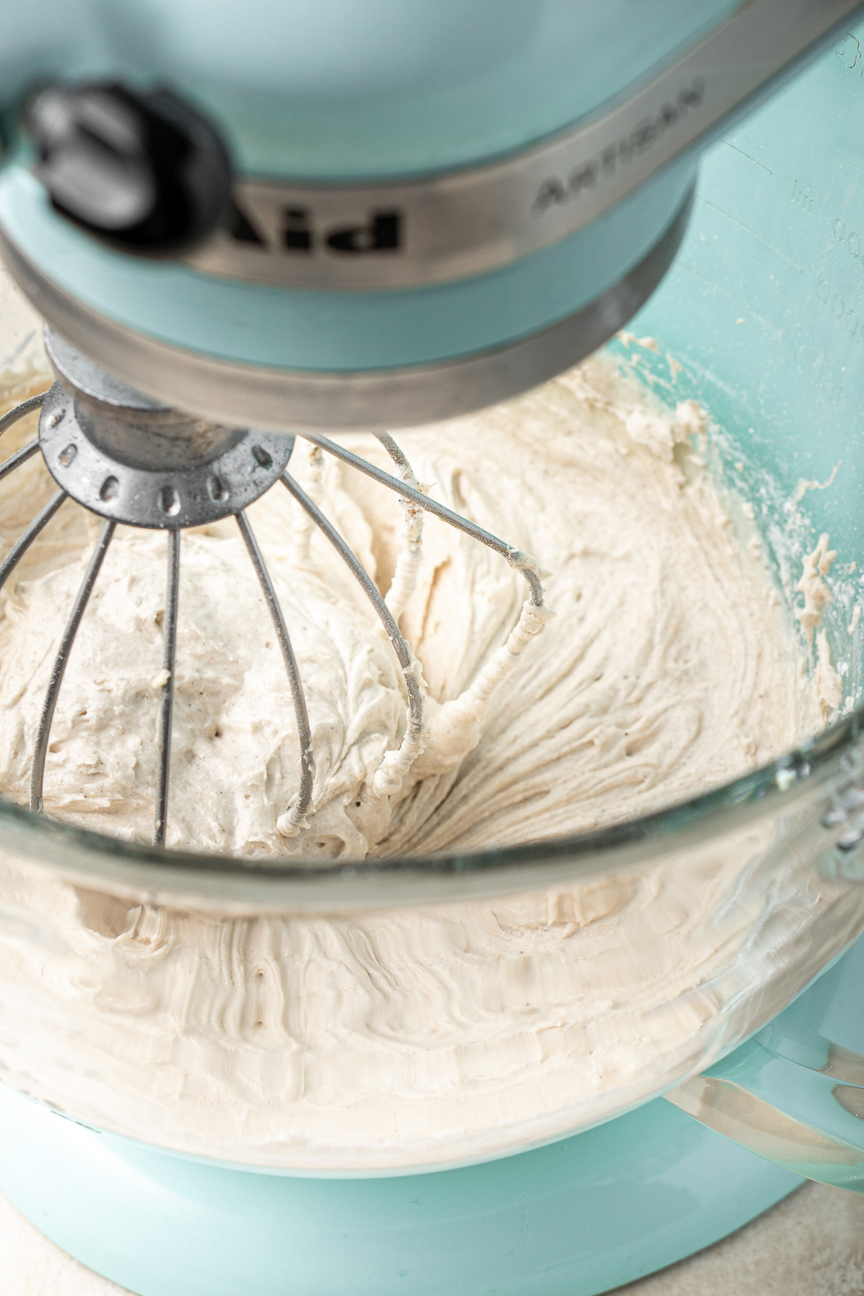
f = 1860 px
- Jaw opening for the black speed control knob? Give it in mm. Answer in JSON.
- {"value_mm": 37}
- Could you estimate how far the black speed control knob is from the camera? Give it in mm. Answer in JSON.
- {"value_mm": 307}
